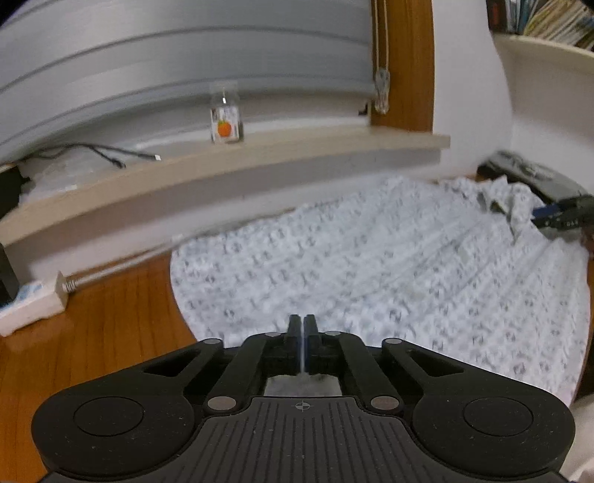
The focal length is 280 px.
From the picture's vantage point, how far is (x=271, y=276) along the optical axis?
263 millimetres

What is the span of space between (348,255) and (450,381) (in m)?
0.232

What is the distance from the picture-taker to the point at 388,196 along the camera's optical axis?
42.5 cm

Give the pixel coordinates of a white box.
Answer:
[30, 308]

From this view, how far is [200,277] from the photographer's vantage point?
0.262m

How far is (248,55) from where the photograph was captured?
0.343 meters

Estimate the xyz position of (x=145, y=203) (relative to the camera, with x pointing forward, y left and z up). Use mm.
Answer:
(311, 203, 63)

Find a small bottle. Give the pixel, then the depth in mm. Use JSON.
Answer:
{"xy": [225, 119], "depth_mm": 330}

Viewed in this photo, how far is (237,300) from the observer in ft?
0.759

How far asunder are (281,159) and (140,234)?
8.29 inches

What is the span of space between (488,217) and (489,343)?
29.0 centimetres

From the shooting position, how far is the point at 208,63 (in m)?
0.319

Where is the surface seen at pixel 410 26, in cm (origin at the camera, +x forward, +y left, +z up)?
(36.0, -20.3, 42.7)

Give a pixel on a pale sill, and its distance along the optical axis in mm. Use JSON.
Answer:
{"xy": [260, 156], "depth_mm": 323}

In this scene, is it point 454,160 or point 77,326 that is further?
point 454,160

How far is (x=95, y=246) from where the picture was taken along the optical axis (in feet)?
0.954

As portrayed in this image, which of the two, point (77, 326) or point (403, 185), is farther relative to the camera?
point (403, 185)

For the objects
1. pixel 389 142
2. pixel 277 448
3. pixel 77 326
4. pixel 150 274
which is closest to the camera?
pixel 277 448

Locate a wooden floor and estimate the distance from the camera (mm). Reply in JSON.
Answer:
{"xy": [111, 316], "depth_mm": 221}

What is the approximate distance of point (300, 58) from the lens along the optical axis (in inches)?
15.10

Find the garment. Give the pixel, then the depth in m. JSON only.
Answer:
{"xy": [371, 260], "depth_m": 0.281}

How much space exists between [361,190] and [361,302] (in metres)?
0.304
